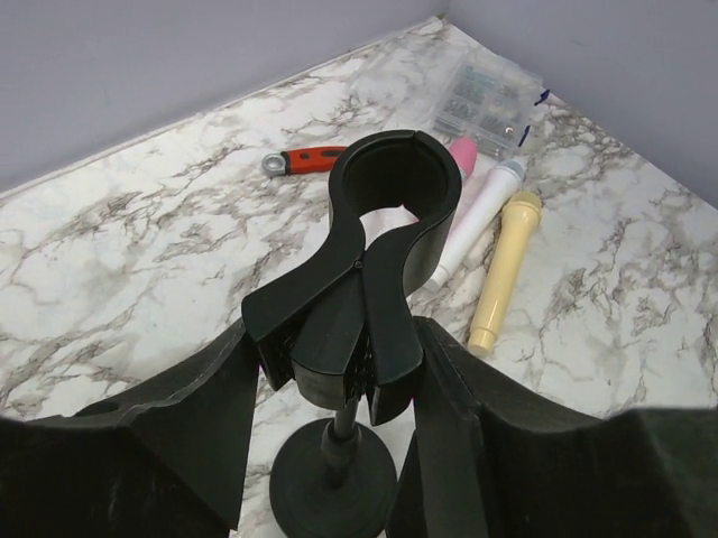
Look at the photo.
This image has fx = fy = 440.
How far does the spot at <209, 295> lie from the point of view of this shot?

Roughly 45.9 centimetres.

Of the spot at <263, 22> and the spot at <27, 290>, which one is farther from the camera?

The spot at <263, 22>.

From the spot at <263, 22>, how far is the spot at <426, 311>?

Roughly 43.7 centimetres.

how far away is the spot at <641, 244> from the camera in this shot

Roughly 61.5 centimetres.

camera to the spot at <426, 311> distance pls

Roughly 49.7 centimetres.

